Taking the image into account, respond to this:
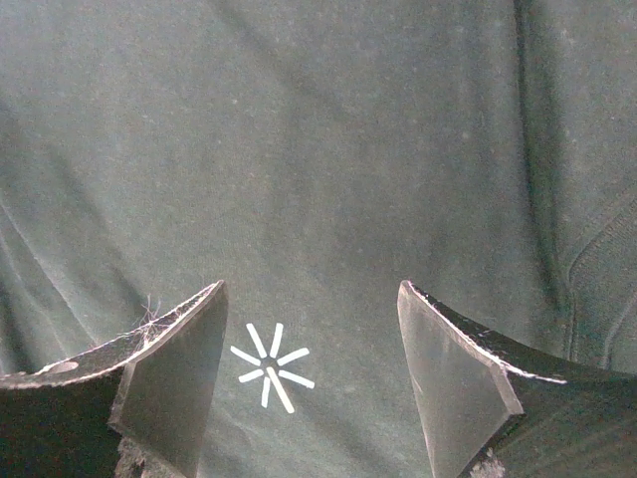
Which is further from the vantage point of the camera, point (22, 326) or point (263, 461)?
point (22, 326)

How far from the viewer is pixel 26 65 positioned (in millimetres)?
265

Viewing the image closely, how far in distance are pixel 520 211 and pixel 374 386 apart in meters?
0.113

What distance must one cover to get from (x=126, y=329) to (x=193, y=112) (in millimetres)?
155

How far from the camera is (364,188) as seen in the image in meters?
0.191

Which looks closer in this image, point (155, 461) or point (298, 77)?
point (155, 461)

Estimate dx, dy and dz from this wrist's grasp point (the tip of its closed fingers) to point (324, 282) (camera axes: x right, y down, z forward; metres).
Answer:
(0.006, 0.002, 0.058)

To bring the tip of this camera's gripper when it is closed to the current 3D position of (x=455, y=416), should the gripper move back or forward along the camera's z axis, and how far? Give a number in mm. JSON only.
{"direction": "back", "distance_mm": 59}

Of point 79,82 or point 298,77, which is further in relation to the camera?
point 79,82

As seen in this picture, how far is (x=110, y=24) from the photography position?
0.767 ft

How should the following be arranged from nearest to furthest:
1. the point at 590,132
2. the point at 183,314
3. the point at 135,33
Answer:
the point at 183,314 < the point at 590,132 < the point at 135,33

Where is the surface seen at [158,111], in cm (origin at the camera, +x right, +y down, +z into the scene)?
(-9.4, -7.7, 23.0)

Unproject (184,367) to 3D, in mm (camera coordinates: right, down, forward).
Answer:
(-35, 33, 101)

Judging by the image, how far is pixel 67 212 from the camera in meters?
0.273

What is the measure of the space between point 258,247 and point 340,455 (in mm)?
127

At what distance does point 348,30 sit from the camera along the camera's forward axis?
7.20 inches

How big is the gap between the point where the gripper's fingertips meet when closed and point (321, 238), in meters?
0.059

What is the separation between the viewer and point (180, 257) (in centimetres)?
24.0

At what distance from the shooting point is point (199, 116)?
0.722 ft

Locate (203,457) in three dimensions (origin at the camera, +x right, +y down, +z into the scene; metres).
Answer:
(-0.076, 0.146, 0.259)

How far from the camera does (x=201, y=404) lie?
0.115 meters

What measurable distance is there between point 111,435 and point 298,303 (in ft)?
0.495

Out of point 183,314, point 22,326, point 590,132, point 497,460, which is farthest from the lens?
point 22,326

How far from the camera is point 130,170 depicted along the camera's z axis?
0.245m

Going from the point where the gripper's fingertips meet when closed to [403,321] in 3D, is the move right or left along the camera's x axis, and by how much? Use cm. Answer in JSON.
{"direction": "right", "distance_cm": 3.4}
